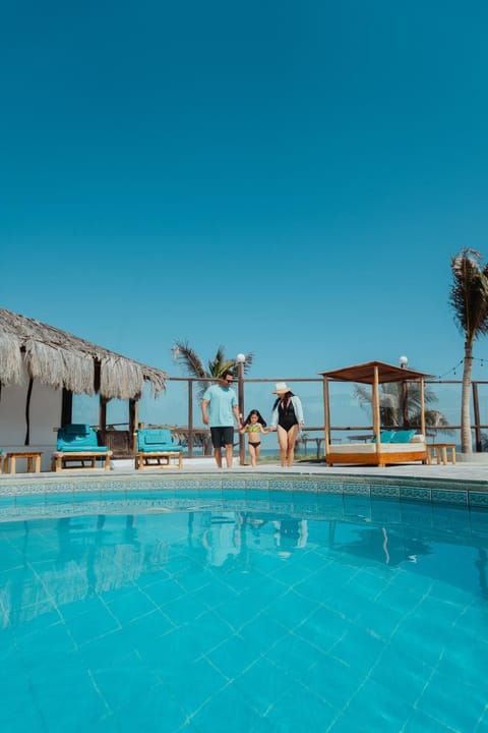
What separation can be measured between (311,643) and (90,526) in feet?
10.3

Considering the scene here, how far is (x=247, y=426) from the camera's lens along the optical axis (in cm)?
946

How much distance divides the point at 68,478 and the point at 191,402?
3946 mm

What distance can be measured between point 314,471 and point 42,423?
646 cm

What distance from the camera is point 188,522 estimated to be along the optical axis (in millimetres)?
4621

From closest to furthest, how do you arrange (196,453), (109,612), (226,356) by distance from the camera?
(109,612) < (196,453) < (226,356)

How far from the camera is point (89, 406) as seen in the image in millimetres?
10312

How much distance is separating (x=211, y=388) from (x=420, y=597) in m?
5.24

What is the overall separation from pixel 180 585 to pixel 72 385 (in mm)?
6476

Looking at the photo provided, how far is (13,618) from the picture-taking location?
2207 millimetres

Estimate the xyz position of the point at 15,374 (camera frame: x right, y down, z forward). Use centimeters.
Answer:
(-385, 13, 785)

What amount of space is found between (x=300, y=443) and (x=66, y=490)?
19.2 ft

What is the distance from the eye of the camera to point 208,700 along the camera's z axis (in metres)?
1.51

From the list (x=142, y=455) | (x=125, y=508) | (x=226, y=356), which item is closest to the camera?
(x=125, y=508)

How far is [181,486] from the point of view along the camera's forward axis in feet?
21.2

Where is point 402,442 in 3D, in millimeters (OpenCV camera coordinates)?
(2841, 1361, 8367)

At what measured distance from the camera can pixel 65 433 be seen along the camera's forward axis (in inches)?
329

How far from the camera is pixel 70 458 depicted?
814 cm

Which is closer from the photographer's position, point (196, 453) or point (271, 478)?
point (271, 478)

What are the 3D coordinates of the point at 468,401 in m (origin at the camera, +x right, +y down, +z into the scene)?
(4.97, 0.78, 10.32)

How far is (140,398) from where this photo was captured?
9578 millimetres

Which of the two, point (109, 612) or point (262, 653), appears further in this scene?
point (109, 612)
